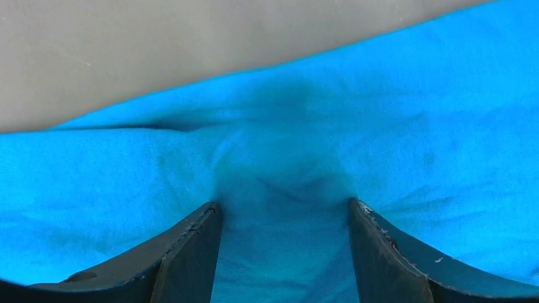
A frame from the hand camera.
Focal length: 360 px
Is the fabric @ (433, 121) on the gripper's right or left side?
Right.
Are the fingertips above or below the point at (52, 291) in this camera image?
Above.
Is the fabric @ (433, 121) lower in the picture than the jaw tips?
No.
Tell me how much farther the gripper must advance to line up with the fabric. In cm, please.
Approximately 1.8 cm.
